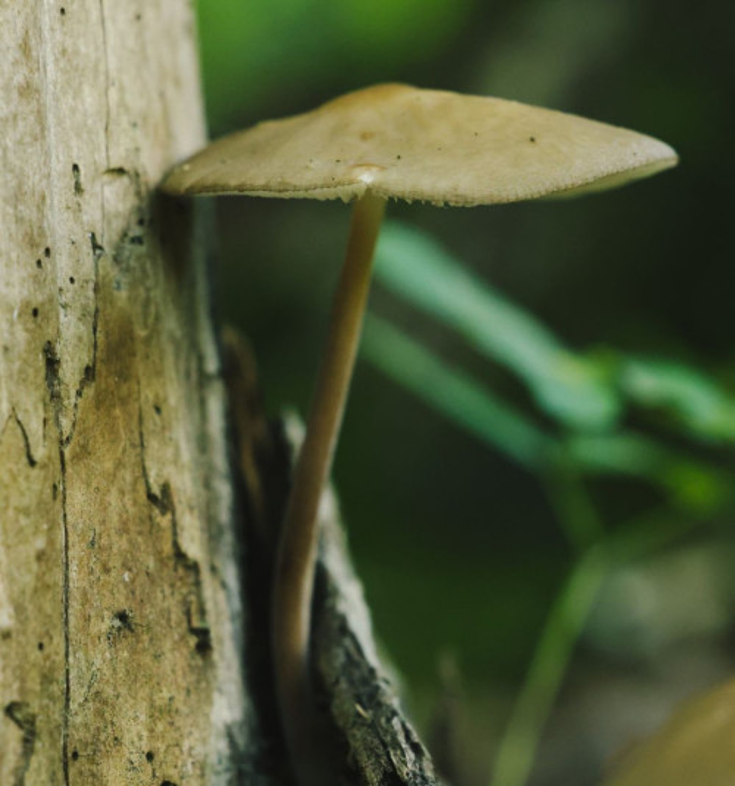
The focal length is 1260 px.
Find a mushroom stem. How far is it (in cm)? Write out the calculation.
Pixel: (312, 488)
Opposite edges: (299, 774), (369, 193)
Apparent span = sqrt((369 - 299)**2 + (774 - 193)**2) = 585 px
True span ~ 8.5 cm
Distance = focal length * true span / apparent span = 1260 * 8.5 / 585 = 18.3 cm
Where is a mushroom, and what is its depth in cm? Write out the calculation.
Pixel: (368, 178)
Opposite edges: (291, 754), (456, 96)
Apparent span = sqrt((456 - 291)**2 + (754 - 96)**2) = 678 px
True span ~ 8.6 cm
Distance = focal length * true span / apparent span = 1260 * 8.6 / 678 = 16.0 cm
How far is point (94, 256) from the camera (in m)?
0.163
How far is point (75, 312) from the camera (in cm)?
15.8
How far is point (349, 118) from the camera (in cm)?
16.2
